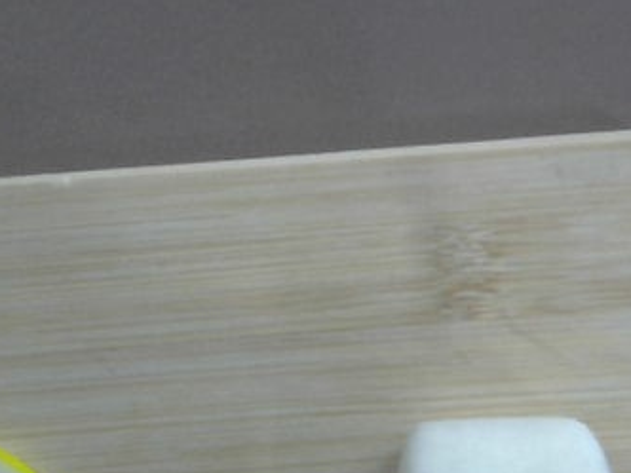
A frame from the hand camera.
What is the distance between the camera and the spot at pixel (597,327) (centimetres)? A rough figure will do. around 17 centimeters
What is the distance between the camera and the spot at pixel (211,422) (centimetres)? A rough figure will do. around 17 centimeters
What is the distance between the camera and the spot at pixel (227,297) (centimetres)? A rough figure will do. around 17 centimeters
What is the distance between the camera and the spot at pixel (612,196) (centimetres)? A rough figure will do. around 17 centimeters
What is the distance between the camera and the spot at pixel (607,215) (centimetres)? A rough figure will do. around 17 centimeters
